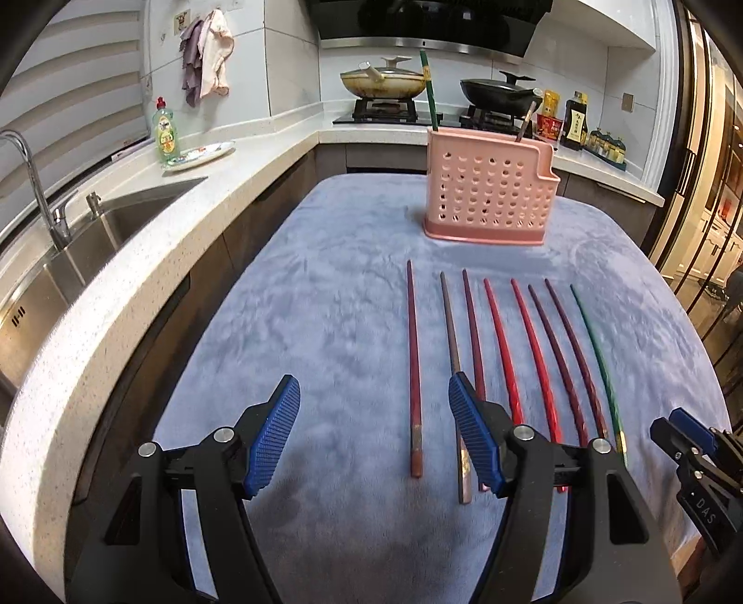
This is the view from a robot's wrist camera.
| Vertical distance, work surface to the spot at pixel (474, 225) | 1 inch |
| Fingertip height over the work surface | 3 inches |
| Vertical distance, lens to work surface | 8 inches |
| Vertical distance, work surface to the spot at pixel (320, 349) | 0 inches |
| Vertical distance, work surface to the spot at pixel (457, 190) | 3 inches |
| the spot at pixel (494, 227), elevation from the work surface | 1 inch |
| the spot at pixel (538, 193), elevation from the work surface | 3 inches |
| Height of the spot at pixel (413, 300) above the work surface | 0 inches |
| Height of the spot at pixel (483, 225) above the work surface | 1 inch |
